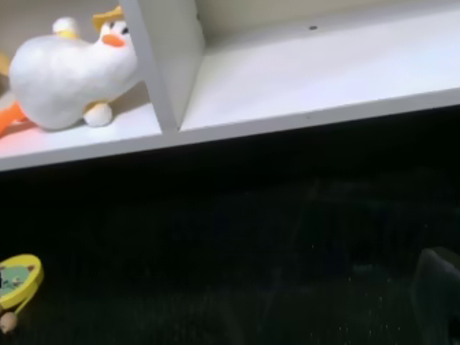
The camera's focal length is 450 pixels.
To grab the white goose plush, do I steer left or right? left
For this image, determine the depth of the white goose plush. 341 millimetres
